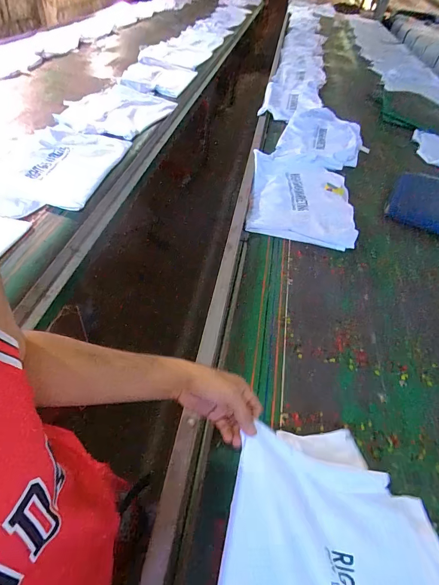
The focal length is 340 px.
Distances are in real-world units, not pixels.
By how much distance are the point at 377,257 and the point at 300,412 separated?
0.546 m

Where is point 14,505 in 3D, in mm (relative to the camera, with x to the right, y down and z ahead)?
(-129, 135, 213)

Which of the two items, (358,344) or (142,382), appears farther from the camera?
(358,344)

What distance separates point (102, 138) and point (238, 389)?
1.155 meters

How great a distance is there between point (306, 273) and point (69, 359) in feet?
2.175

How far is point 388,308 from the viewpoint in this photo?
2.787 ft

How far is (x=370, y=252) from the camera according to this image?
0.980 meters

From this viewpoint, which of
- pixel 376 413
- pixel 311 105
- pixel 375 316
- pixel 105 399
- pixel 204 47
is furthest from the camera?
pixel 204 47

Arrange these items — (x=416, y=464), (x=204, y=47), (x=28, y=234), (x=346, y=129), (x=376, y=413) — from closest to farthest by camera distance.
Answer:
(x=416, y=464), (x=376, y=413), (x=28, y=234), (x=346, y=129), (x=204, y=47)

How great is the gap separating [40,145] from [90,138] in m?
0.174

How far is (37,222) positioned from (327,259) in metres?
0.821

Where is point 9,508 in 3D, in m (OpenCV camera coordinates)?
(-0.130, 0.134, 0.209)

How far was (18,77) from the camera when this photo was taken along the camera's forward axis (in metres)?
1.530

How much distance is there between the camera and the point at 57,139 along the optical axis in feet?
4.042

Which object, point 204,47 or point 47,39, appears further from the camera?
point 204,47

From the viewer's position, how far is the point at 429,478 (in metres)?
0.588

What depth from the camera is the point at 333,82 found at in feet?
6.867

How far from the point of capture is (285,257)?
0.952 m

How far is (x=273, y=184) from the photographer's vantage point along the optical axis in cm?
121.0

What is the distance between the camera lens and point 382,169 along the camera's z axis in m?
1.378

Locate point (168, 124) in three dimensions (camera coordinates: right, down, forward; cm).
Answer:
(-23.4, -77.2, 154.7)

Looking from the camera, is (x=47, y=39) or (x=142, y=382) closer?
(x=142, y=382)

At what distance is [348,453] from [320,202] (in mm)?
824
